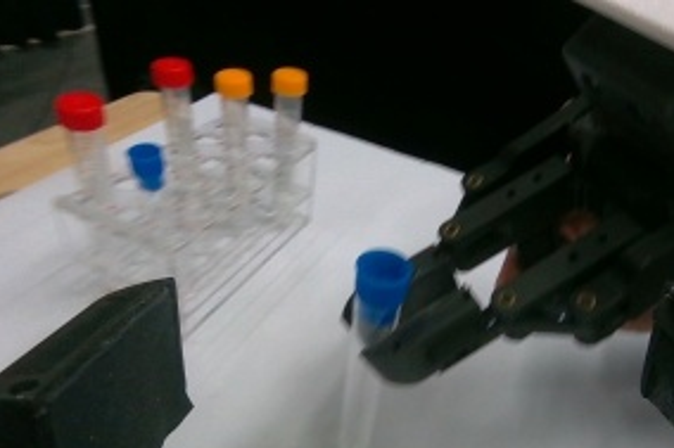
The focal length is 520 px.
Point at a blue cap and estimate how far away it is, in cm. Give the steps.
Location: (385, 269)
Edge pixels: (384, 250), (384, 323)
Apparent size = 323 - 250 = 73 px
Actual size ~ 2.2 cm
Distance from the camera = focal length * actual size / apparent size = 520 * 2.2 / 73 = 15.7 cm
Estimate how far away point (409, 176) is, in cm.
49.2
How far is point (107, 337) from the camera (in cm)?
7.1
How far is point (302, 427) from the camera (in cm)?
27.8
